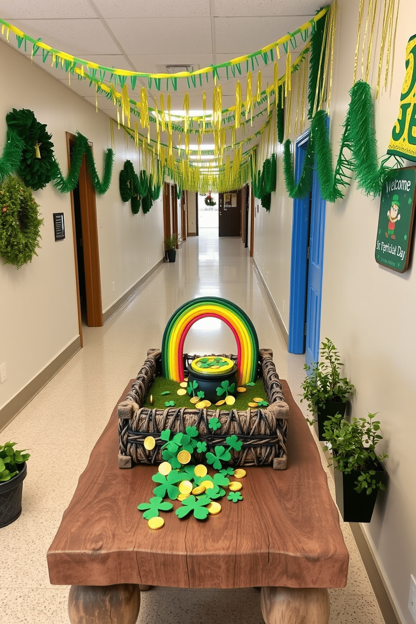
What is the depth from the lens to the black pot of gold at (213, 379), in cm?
172.9
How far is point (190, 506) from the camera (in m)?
1.267
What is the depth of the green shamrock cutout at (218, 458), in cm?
143.3
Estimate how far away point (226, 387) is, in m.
1.709
